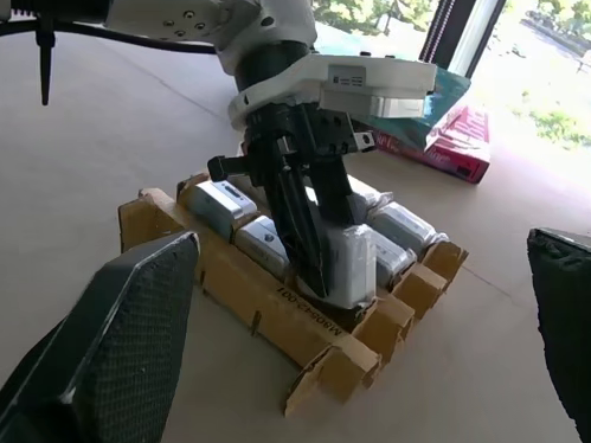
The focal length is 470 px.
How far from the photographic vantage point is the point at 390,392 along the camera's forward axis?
0.898 ft

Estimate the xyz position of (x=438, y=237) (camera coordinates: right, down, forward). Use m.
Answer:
(0.099, 0.011, 0.319)

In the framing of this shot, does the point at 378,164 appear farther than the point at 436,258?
Yes

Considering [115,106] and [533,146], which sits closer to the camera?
[115,106]

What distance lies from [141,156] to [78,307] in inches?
13.78

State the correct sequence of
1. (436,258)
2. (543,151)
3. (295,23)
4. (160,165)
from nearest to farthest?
1. (295,23)
2. (436,258)
3. (160,165)
4. (543,151)

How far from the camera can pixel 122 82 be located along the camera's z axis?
0.490 m

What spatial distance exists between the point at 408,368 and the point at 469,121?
355 mm

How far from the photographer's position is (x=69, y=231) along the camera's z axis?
1.044 ft

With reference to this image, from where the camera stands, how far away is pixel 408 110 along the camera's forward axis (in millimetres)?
215

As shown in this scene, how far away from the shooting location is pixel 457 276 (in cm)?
36.8

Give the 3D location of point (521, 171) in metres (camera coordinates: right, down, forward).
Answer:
(0.271, -0.060, 0.545)

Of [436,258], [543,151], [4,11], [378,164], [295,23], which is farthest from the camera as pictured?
[543,151]

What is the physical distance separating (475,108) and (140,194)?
44.7 centimetres

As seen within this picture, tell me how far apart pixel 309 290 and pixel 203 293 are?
0.248ft

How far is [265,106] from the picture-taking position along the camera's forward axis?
0.245 m

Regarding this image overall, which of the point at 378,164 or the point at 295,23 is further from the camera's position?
the point at 378,164

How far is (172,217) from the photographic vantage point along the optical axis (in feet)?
0.951

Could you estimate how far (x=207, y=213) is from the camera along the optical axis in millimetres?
294

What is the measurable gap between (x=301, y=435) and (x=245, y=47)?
20.9 cm

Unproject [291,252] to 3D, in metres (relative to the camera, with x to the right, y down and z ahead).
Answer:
(-0.001, 0.017, 0.256)

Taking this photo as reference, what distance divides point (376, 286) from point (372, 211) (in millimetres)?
63

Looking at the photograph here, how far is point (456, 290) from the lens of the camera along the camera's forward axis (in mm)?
356
